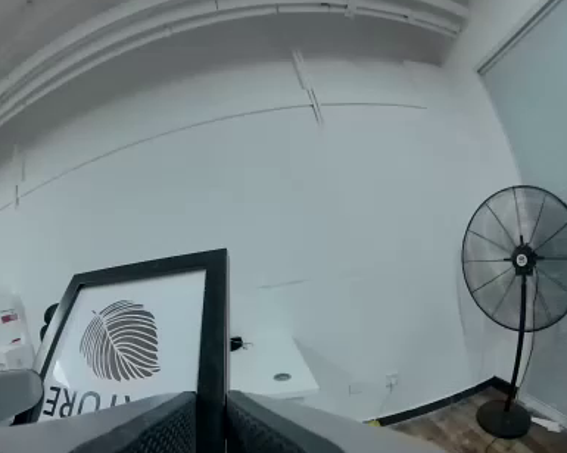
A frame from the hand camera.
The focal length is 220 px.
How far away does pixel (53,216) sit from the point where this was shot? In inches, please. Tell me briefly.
Pixel (53,216) has a depth from the camera of 45.6 inches.
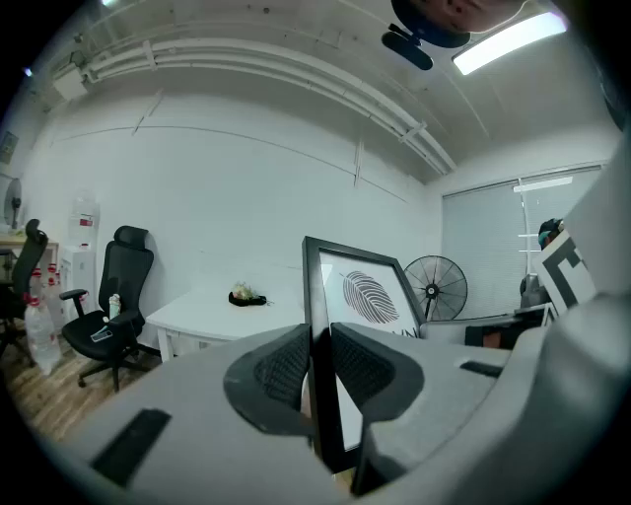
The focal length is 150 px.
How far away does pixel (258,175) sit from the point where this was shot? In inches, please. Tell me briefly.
Pixel (258,175) has a depth from the camera of 47.0 inches.
